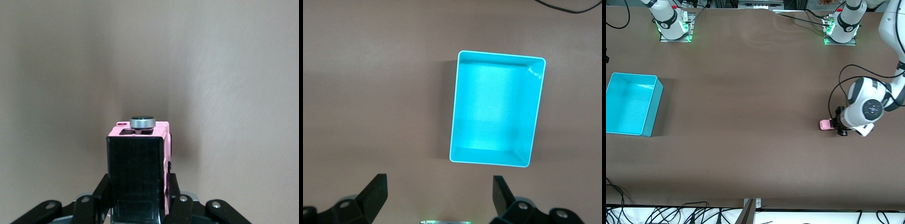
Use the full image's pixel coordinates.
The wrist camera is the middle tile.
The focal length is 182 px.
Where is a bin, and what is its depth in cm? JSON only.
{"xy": [492, 109], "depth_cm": 61.4}
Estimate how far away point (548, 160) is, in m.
0.64
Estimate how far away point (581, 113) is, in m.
0.61
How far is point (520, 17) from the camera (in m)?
0.57
